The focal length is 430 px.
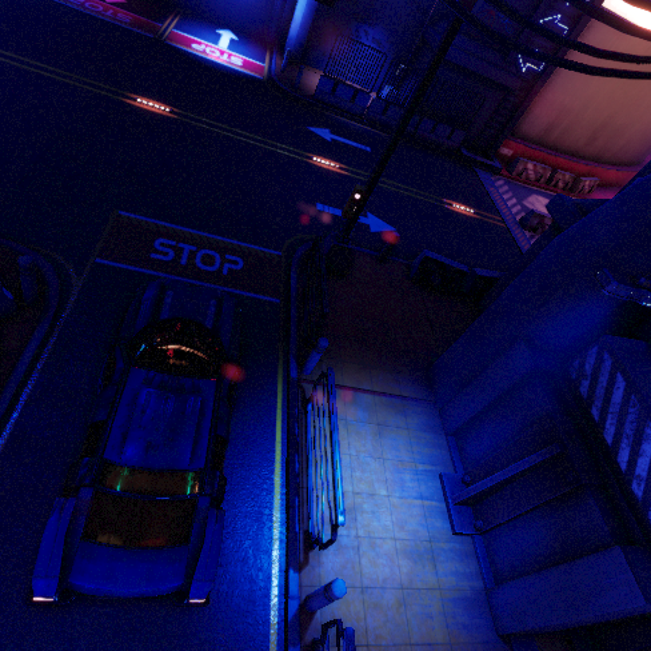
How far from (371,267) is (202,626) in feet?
29.6

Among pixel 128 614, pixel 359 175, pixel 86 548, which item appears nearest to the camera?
pixel 86 548

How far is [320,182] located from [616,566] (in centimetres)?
1277

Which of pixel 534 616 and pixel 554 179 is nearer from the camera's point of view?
pixel 534 616

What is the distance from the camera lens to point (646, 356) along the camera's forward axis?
21.4 feet

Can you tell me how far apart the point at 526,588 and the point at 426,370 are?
185 inches

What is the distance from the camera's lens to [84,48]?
47.6ft

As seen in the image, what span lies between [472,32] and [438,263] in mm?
13202

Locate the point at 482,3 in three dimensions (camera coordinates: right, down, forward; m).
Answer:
(6.74, -13.88, 17.38)

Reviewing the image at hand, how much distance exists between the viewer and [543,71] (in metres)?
19.5

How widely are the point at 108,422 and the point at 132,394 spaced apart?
0.46 m

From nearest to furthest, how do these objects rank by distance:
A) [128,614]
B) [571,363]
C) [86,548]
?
[86,548] → [128,614] → [571,363]

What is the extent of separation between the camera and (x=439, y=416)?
383 inches

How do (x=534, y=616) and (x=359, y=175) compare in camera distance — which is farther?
(x=359, y=175)

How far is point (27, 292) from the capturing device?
7448 mm

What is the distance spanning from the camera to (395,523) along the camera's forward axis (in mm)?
7799

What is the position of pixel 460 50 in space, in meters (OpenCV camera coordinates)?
(6.10, -12.44, 18.35)

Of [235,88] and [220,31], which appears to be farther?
[220,31]

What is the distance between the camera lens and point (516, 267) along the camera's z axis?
38.4ft

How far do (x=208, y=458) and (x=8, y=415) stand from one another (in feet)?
11.5

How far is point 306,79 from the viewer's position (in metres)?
20.1

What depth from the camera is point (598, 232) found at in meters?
6.92

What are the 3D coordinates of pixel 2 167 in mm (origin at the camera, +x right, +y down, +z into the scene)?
(-7575, -3731, 9700)
